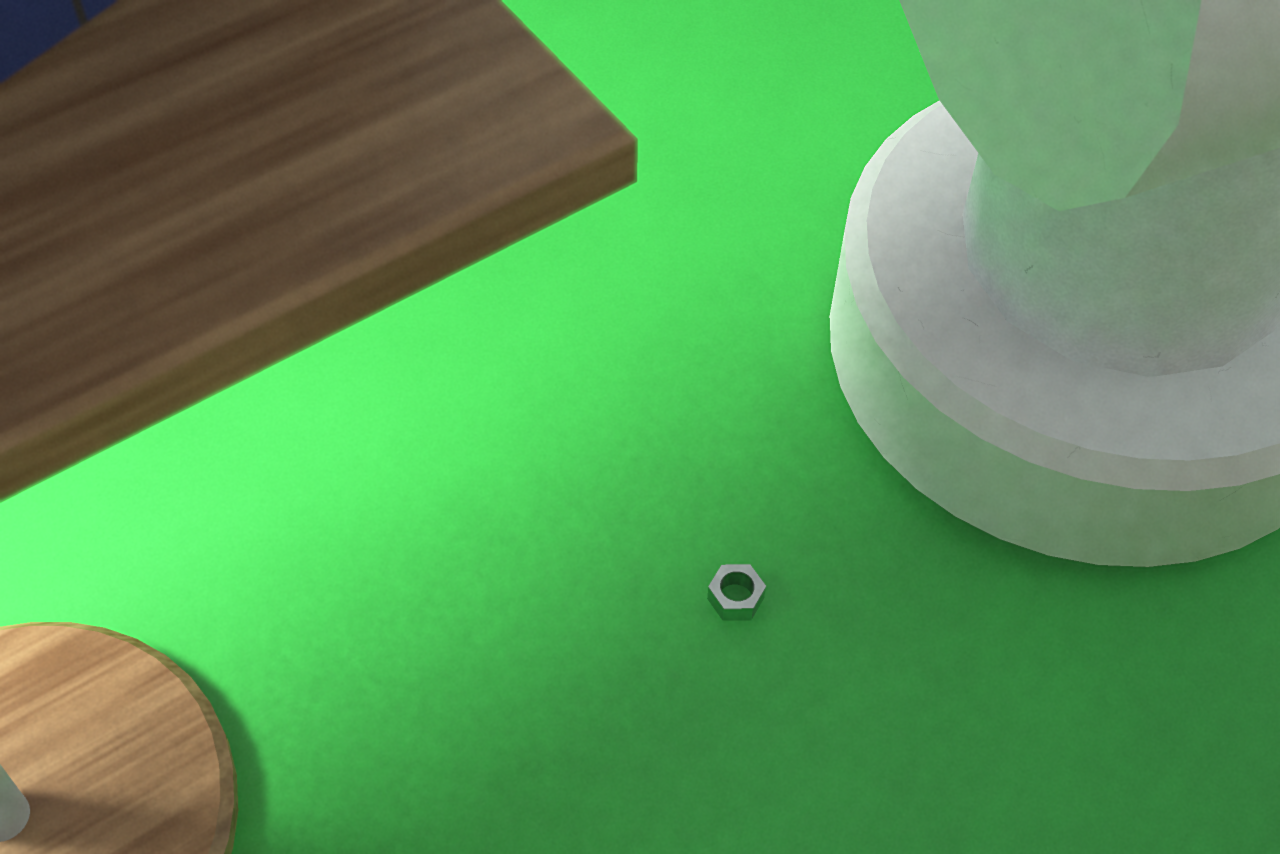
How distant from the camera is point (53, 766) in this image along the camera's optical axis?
0.285 m

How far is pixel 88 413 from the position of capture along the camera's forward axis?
13.9cm

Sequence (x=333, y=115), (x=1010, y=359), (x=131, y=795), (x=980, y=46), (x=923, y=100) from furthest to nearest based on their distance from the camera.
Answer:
(x=923, y=100) → (x=1010, y=359) → (x=131, y=795) → (x=980, y=46) → (x=333, y=115)

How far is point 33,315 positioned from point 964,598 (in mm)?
213

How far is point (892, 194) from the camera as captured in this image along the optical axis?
331 millimetres

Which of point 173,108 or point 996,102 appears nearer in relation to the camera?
point 173,108

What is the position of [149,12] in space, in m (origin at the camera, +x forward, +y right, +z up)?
(0.167, -0.051, 0.043)

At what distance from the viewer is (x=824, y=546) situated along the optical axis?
32.3 cm

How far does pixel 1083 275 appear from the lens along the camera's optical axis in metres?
0.290

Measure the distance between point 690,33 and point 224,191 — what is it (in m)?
0.274

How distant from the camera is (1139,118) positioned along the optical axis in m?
0.227

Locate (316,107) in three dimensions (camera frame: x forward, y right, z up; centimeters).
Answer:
(15.9, -3.2, 3.1)

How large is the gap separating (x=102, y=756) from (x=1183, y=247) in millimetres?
208

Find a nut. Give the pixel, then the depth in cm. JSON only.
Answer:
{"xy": [736, 578], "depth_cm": 31.6}

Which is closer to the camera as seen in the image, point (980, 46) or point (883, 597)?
point (980, 46)

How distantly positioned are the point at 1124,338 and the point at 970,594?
58 millimetres

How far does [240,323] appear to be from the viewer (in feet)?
0.472

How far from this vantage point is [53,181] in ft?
0.502
